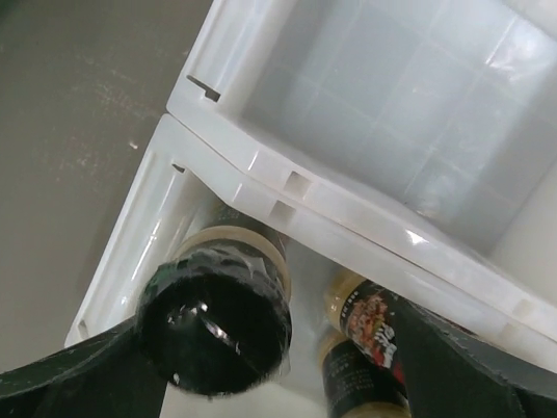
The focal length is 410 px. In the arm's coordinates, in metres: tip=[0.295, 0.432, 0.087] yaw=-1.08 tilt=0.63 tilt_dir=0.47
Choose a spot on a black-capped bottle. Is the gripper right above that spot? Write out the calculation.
Black-capped bottle: pixel (214, 321)
Where the gripper would land: (285, 308)
Offset right in the picture ≈ -0.018 m
Offset up in the picture ≈ 0.014 m (measured parallel to the ground, though from here the point appears below the landing spot)
Picture right, in the arm's axes = (cos(yaw), sin(yaw)) = (cos(-1.08), sin(-1.08)) = (0.471, -0.882)
Picture up, in the arm's axes = (-sin(yaw), cos(yaw)) = (0.882, 0.471)
Move = offset right · picture right + offset up · picture up = -0.018 · (0.471, -0.882) + 0.014 · (0.882, 0.471) = (0.004, 0.022) m
New position = tip + move = (0.295, 0.432) + (0.004, 0.022) = (0.299, 0.454) m
Distance to move = √(0.004² + 0.022²) = 0.022 m
Lined up (within 0.02 m)? 0.022 ≥ 0.02, so no
